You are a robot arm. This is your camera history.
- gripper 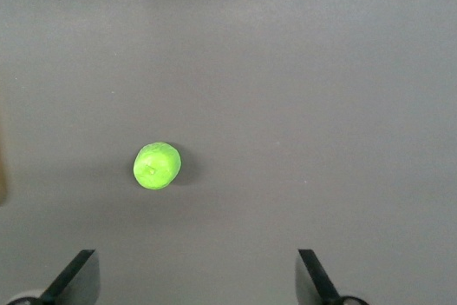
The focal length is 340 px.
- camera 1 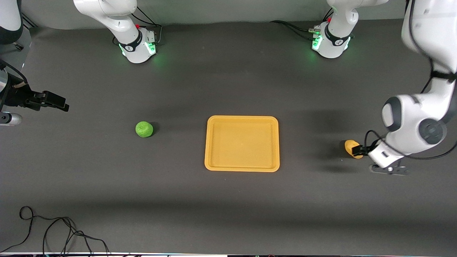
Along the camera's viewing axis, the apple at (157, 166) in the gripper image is 52.6 cm out.
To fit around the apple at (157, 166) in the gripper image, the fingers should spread 7.1 cm.
